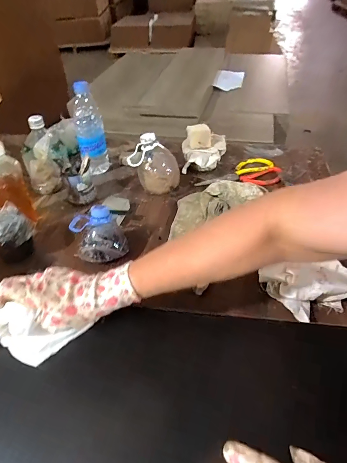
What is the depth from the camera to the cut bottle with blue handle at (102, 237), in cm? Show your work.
Edge pixels: (91, 207), (122, 257)
True size across the line of sight ≈ 10.7 cm
Size in pixels = √((122 - 91)² + (257 - 207)²) = 59 px
Focal length ≈ 310 px
Distance from the camera = focal length · true size / size in pixels = 310 · 10.7 / 59 = 56.2 cm
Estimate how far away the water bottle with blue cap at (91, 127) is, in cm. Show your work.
Edge pixels: (80, 80), (100, 174)
True size across the line of sight ≈ 22.8 cm
Size in pixels = √((100 - 80)² + (174 - 80)²) = 96 px
Distance from the camera = focal length · true size / size in pixels = 310 · 22.8 / 96 = 73.6 cm
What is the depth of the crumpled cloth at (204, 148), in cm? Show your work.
Edge pixels: (204, 123), (204, 172)
True size across the line of sight ≈ 11.9 cm
Size in pixels = 172 - 123 = 49 px
Distance from the camera = focal length · true size / size in pixels = 310 · 11.9 / 49 = 75.3 cm
